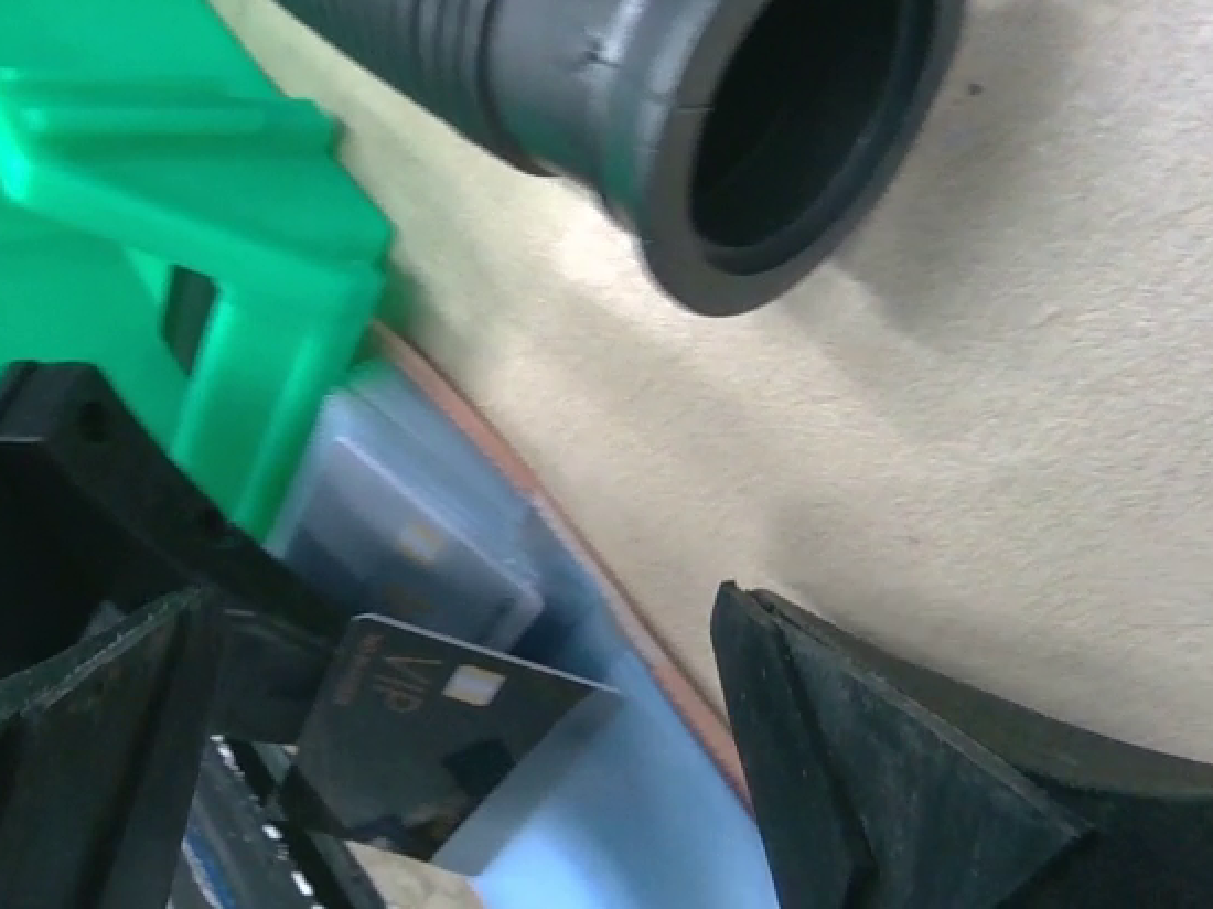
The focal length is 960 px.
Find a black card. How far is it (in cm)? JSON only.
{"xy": [448, 726], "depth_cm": 19.4}
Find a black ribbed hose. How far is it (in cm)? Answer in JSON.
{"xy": [675, 31], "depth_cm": 9.6}
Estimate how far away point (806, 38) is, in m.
0.124
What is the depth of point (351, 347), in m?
0.199
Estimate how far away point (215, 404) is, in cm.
21.1
